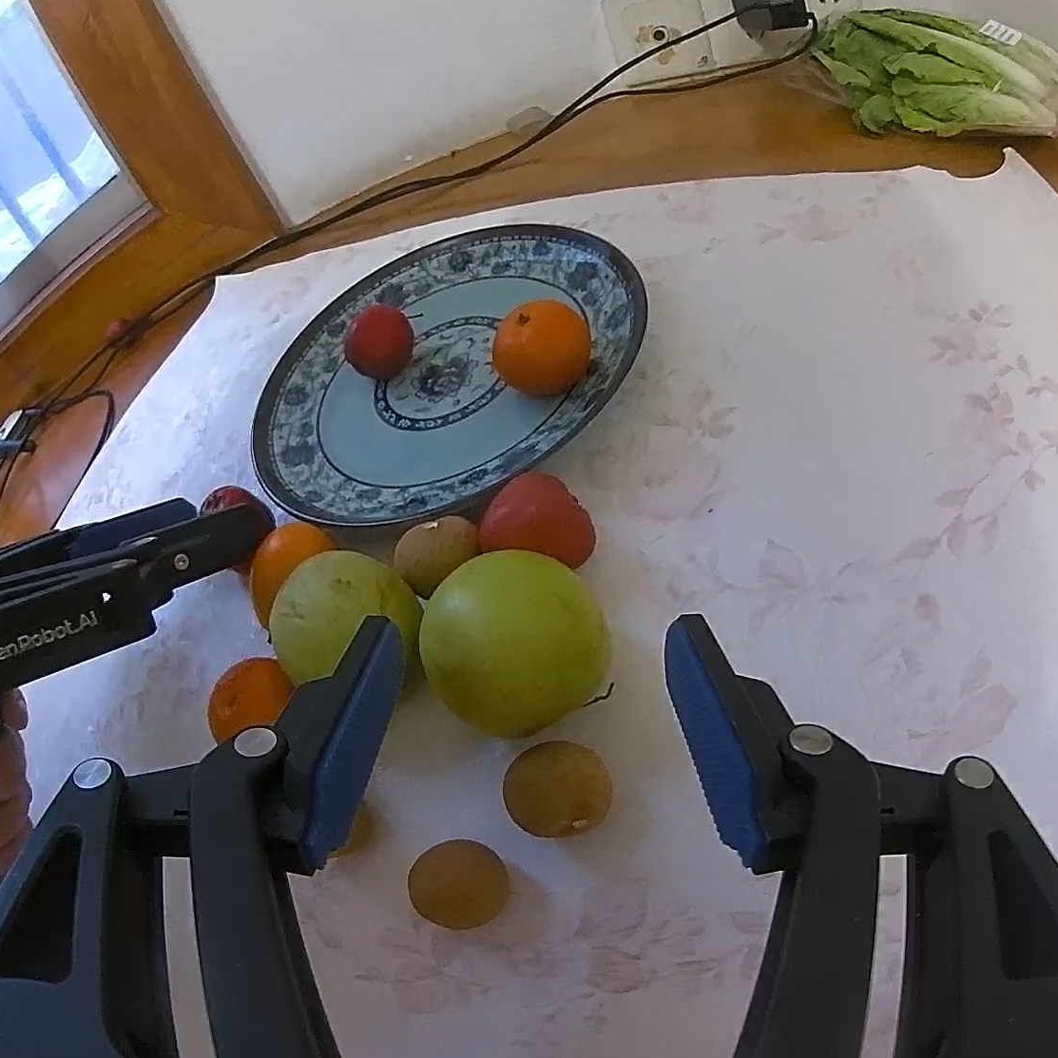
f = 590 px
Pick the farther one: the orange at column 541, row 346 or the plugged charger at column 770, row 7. That's the plugged charger.
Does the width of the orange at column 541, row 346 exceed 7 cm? No.
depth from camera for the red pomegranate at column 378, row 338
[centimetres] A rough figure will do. Roughly 23 cm.
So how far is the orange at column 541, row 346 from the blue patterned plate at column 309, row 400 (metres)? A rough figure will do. About 0.12 m apart.
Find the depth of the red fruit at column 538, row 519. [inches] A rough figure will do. It's 6 in away.
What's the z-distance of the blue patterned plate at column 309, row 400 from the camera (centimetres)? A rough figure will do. Roughly 26 cm from the viewpoint.
